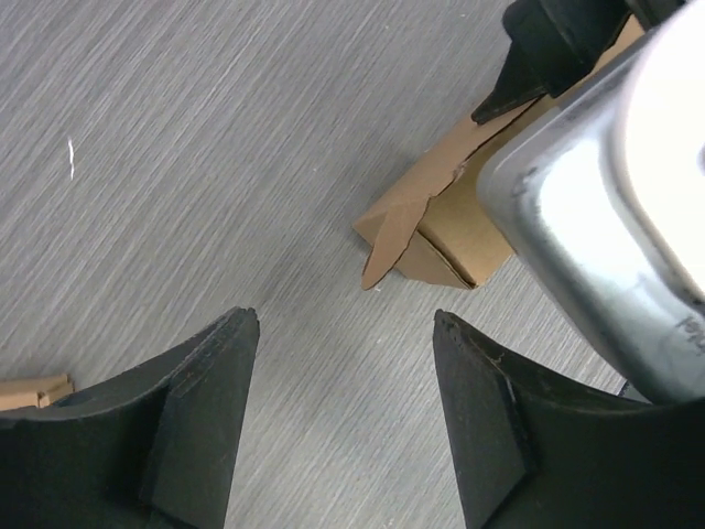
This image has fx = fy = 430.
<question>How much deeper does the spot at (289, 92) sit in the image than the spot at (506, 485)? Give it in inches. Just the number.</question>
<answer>7.5</answer>
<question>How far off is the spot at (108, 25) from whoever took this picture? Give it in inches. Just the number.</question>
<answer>10.3</answer>
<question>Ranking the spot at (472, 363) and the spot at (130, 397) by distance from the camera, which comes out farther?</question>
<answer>spot at (472, 363)</answer>
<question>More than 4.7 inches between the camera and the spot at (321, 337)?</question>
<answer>yes</answer>
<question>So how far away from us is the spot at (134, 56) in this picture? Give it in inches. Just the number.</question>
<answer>10.4</answer>
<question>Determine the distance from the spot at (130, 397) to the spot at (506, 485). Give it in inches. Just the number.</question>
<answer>2.8</answer>
